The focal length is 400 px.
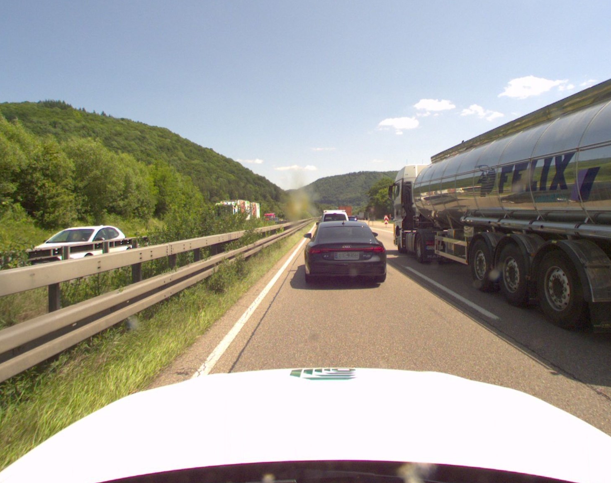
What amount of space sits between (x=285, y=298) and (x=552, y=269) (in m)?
4.35

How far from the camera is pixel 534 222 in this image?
611 cm

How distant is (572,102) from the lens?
6.02 metres

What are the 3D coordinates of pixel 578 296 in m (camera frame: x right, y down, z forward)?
(3.38, 0.66, 4.91)

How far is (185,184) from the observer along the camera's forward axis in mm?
74199

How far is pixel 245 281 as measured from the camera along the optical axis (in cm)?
880

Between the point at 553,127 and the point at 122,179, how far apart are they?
53.5 metres

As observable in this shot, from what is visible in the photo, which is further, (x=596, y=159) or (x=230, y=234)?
(x=230, y=234)

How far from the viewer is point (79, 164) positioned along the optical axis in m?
42.4

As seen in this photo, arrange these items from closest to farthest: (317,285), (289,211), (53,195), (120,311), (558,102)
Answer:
1. (120,311)
2. (558,102)
3. (317,285)
4. (53,195)
5. (289,211)

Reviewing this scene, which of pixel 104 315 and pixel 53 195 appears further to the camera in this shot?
pixel 53 195

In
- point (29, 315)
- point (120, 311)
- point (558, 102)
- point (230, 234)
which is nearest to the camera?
point (29, 315)

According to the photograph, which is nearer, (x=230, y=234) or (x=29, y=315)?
(x=29, y=315)

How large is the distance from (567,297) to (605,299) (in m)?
0.80

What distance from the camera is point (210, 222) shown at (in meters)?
10.2

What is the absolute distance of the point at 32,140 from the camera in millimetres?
38772

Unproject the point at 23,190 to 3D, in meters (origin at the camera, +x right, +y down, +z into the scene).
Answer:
(-25.68, -4.70, 37.34)

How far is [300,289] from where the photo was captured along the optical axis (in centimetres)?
833

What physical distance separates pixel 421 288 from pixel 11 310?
6.75m

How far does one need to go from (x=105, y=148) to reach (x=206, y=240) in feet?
138

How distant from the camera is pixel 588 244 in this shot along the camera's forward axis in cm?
488

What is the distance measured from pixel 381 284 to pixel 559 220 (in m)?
3.93

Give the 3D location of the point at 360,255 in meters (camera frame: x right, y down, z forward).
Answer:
(1.16, 0.27, 8.31)
